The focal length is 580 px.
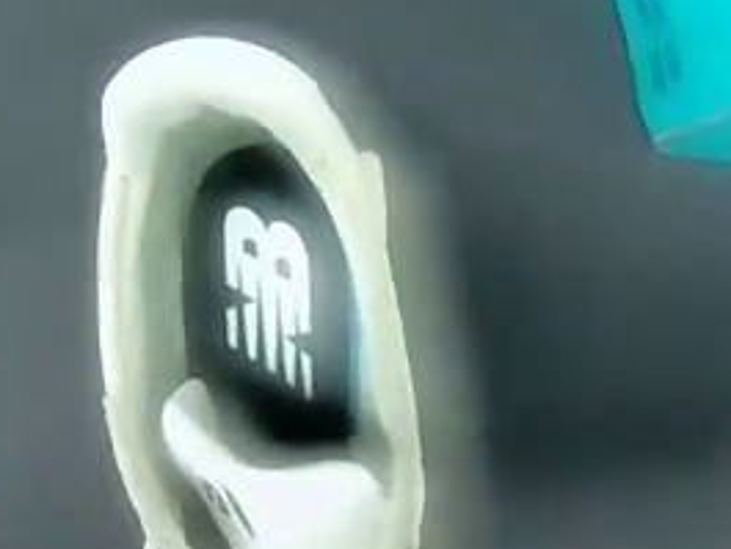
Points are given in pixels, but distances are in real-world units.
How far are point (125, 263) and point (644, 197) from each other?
212mm

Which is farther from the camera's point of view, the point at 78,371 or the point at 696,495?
the point at 696,495

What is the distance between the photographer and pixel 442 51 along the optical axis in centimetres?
23.2

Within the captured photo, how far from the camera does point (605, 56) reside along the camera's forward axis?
240 mm

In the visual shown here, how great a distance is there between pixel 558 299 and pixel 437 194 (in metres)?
0.066

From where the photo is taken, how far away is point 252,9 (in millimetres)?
225

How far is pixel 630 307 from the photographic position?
9.29 inches

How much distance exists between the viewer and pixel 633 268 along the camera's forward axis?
0.237 metres

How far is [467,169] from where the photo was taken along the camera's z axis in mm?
231

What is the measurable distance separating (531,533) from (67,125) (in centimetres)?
26.3

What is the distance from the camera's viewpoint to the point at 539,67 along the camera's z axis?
236 mm

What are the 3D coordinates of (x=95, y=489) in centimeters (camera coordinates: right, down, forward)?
(-11.2, 8.7, 21.0)

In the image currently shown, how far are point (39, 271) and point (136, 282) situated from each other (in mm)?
100

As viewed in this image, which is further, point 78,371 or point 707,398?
point 707,398

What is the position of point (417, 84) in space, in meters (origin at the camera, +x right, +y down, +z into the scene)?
(0.022, -0.078, 0.230)

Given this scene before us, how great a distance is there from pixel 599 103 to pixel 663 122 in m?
0.030

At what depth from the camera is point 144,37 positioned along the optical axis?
219 millimetres

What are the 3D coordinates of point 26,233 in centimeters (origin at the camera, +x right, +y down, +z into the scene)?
(-13.8, -2.2, 21.2)

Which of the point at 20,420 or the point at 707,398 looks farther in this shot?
the point at 707,398

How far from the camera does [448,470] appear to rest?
0.225 metres

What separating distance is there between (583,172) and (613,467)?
0.128m
